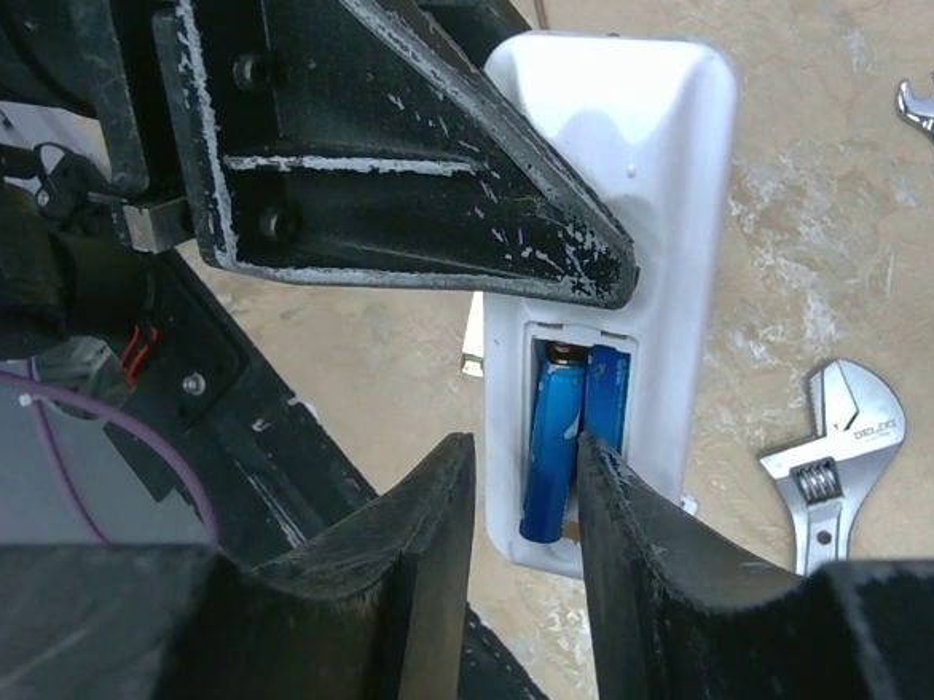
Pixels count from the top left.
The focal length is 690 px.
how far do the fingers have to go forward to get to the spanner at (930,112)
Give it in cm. 20.8cm.
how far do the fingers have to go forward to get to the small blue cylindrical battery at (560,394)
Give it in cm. 1.0cm.
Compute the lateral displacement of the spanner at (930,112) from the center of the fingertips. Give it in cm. 18.7cm right.
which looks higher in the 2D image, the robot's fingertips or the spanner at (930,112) The spanner at (930,112).
